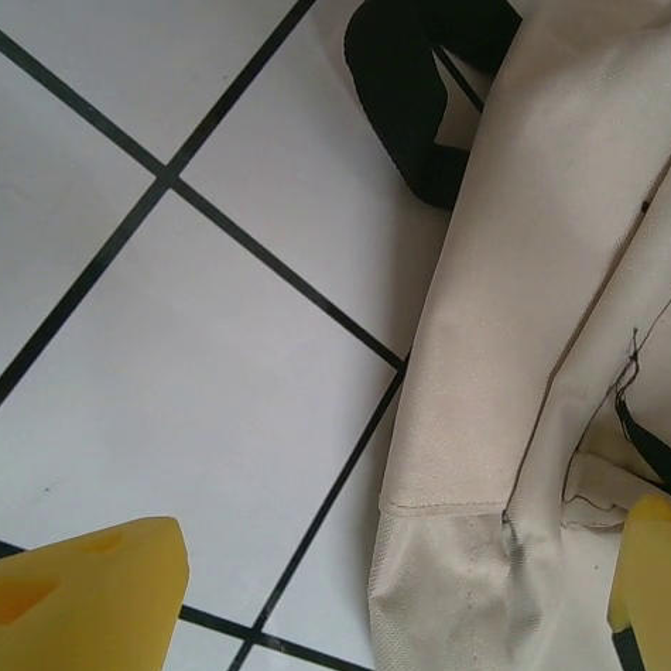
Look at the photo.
**how far ahead of the gripper tips is the black strap at (393, 34) along its axis**
11.3 cm

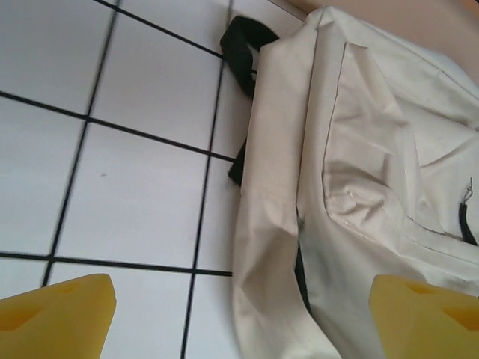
**how far ahead of the gripper tips is the cream fabric at (363, 149) along its axis**
18.1 cm

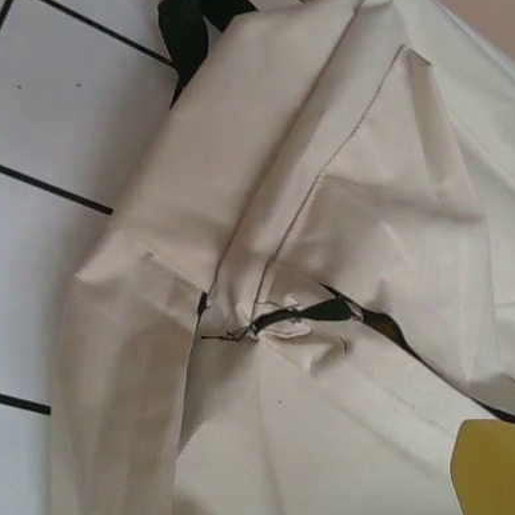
**how far ahead of the gripper tips is the cream fabric at (354, 146) along its axis**
19.2 cm

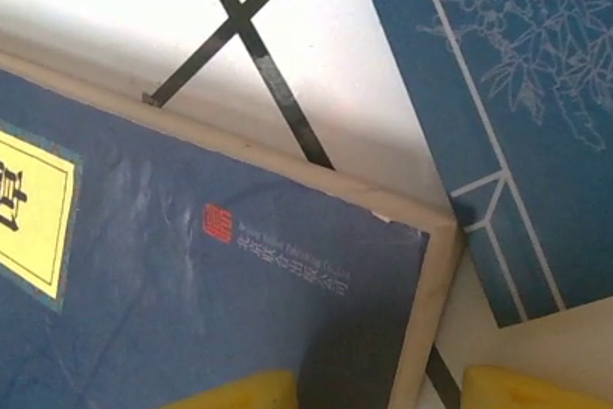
**how far ahead of the gripper tips is the pale yellow label at (0, 191) along its axis**
5.2 cm

